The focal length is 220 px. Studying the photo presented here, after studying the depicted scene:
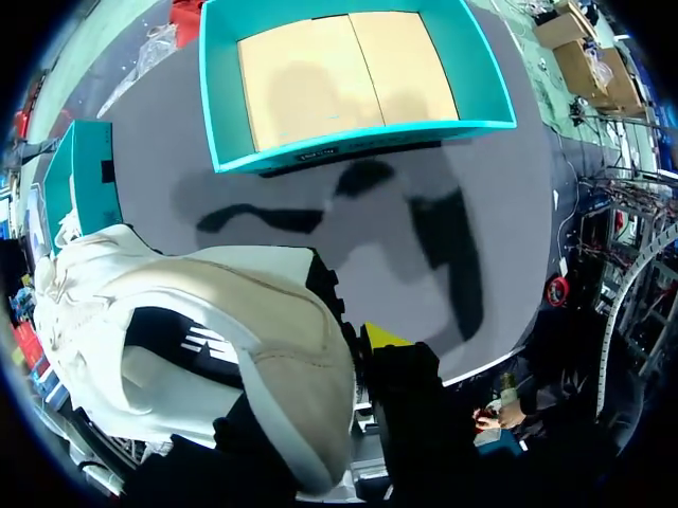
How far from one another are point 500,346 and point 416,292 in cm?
37.3

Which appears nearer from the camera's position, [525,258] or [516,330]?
[525,258]

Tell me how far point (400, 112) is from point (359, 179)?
13.3 centimetres

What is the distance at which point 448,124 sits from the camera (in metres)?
0.194

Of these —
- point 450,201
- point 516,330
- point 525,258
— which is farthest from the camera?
point 516,330

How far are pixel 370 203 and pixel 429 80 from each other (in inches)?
9.83

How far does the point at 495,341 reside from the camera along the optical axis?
0.462 metres

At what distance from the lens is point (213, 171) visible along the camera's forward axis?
0.333m

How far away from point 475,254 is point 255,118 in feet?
1.539

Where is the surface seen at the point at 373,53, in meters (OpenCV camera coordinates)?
(0.053, -0.319, 0.271)

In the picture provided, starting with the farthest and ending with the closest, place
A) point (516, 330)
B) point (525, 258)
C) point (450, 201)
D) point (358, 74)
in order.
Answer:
point (516, 330) → point (525, 258) → point (450, 201) → point (358, 74)

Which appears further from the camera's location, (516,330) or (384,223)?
(516,330)

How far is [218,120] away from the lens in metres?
0.204

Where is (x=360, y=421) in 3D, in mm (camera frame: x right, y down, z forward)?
(97, 892, 865)

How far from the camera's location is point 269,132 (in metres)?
0.312

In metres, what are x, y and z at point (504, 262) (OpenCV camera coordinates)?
(0.357, 0.041, 0.396)

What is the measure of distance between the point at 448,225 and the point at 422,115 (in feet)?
0.649

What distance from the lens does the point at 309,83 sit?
0.953ft

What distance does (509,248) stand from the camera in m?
0.386

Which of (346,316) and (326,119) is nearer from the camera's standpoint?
(326,119)

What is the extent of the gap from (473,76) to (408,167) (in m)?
0.194

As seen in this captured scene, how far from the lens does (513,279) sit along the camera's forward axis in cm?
40.9

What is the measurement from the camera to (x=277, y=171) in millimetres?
338
